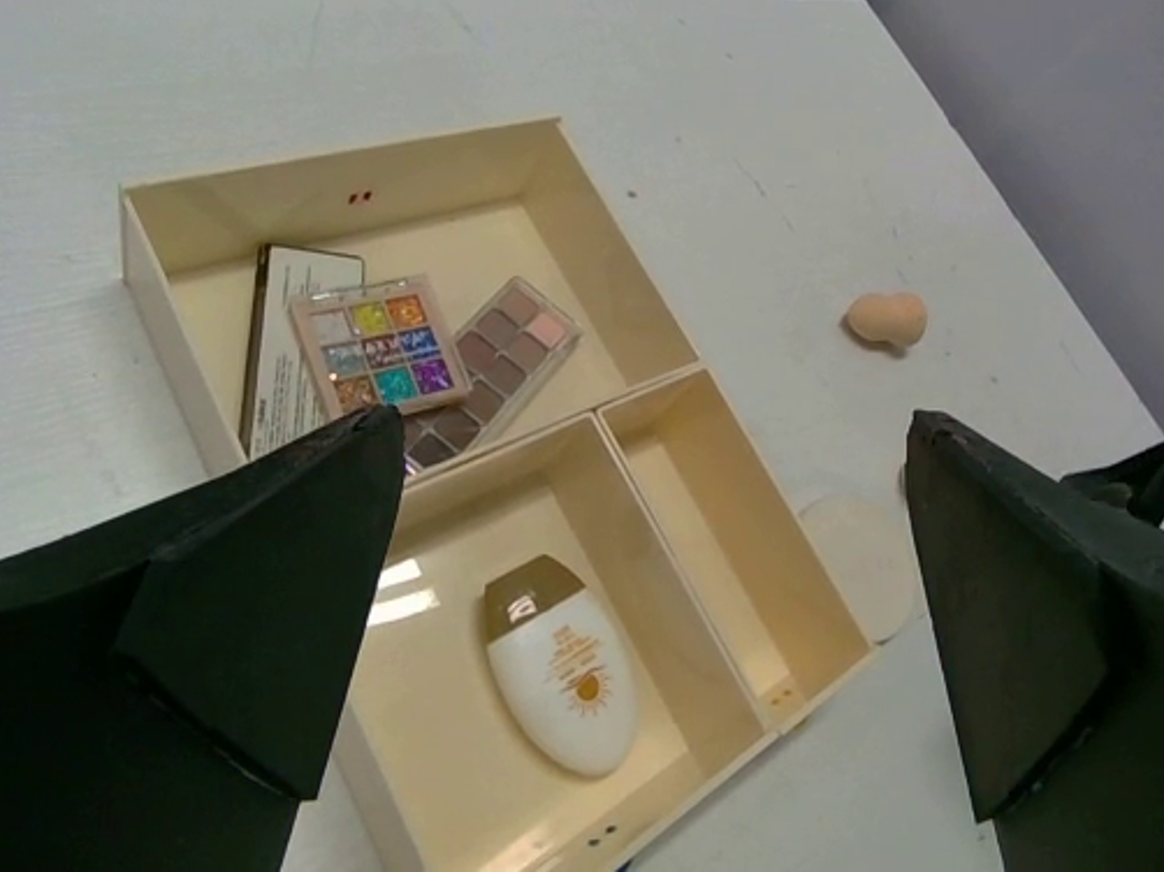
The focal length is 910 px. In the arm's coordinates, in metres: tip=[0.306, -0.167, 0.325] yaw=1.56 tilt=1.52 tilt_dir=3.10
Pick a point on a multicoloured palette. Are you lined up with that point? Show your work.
Multicoloured palette: pixel (372, 339)
Where the gripper would land, going straight down: (324, 755)
Offset right in the image ≈ -0.023 m, after correcting for the viewing angle (in raw pixels, the point is right of the landing spot)
Offset up in the image ≈ 0.184 m
Image right, in the arm's axes = (cos(yaw), sin(yaw)) = (cos(1.56), sin(1.56)) = (0.011, 1.000)
Image up, in the arm's axes = (-sin(yaw), cos(yaw)) = (-1.000, 0.011)
Move = offset right × image right + offset up × image up = -0.023 × (0.011, 1.000) + 0.184 × (-1.000, 0.011) = (-0.184, -0.021) m
Goal = tip + move = (0.306, -0.167) + (-0.184, -0.021) = (0.122, -0.188) m
Distance to move = √((-0.184)² + (-0.021)²) = 0.185 m
Lined up (within 0.02 m)? 0.185 ≥ 0.02, so no
